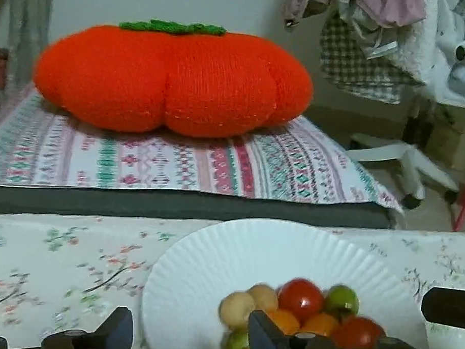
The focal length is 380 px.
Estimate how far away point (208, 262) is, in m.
0.303
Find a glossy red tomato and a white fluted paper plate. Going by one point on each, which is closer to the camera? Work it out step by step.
Glossy red tomato: at (301, 298), depth ≈ 27.1 cm
White fluted paper plate: at (227, 257), depth ≈ 31.5 cm
Depths: 27.1 < 31.5
Closer to the camera: glossy red tomato
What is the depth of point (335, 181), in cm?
42.7
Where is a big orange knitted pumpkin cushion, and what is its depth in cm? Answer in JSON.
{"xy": [196, 80], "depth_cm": 36.4}
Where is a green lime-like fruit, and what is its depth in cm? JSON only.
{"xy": [341, 300], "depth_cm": 26.8}
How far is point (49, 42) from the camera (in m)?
1.617
